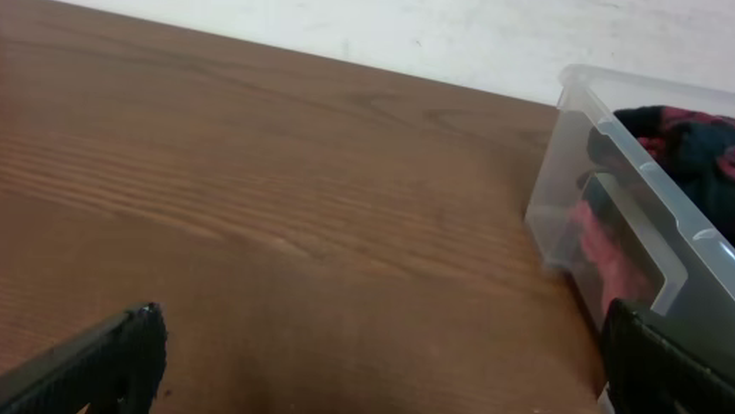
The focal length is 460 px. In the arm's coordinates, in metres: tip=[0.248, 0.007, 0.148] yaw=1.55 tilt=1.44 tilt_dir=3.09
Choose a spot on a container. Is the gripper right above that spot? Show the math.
Container: pixel (705, 289)
Where the gripper would land: below the picture
Error right in the picture ≈ 0.160 m
Error up in the picture ≈ 0.075 m
Picture right, in the arm's axes = (cos(yaw), sin(yaw)) = (cos(1.55), sin(1.55)) = (0.021, 1.000)
Picture up, in the arm's axes = (-sin(yaw), cos(yaw)) = (-1.000, 0.021)
Move = error right × picture right + error up × picture up = 0.160 × (0.021, 1.000) + 0.075 × (-1.000, 0.021) = (-0.072, 0.162) m
Goal = tip + move = (0.248, 0.007) + (-0.072, 0.162) = (0.176, 0.169) m
Length of the move = √((-0.072)² + 0.162²) = 0.177 m
Lined up (within 0.02 m)? 0.177 ≥ 0.02, so no
